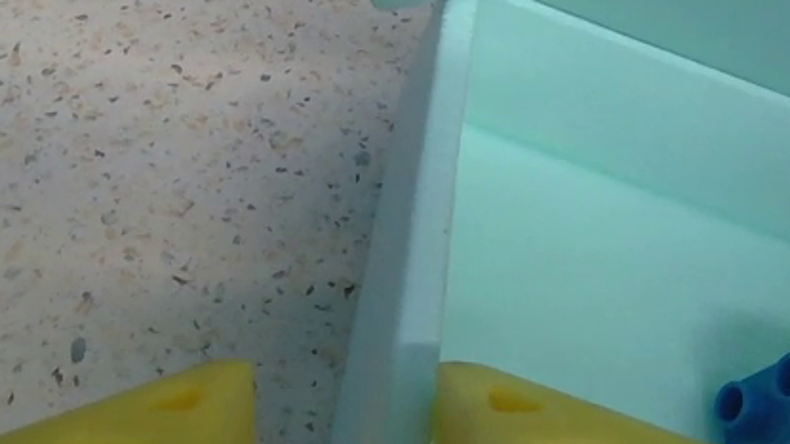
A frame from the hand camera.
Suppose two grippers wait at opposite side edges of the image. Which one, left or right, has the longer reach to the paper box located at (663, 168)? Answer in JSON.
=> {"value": "left"}
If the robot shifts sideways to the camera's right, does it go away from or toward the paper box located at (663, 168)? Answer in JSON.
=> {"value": "toward"}
